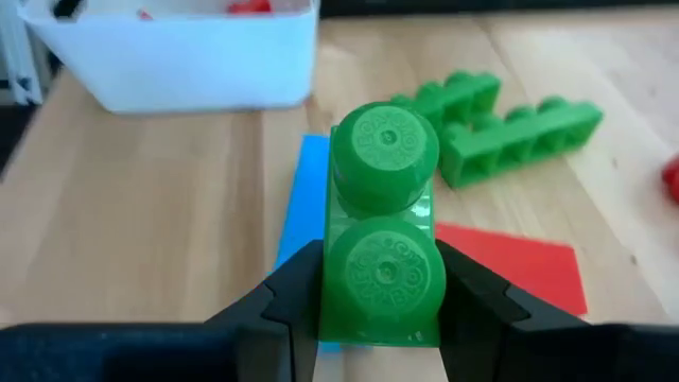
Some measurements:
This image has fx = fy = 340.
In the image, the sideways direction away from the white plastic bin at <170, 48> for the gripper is right.
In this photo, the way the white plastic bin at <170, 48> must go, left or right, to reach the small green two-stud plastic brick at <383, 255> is right.
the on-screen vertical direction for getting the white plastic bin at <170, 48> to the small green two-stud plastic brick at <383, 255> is down
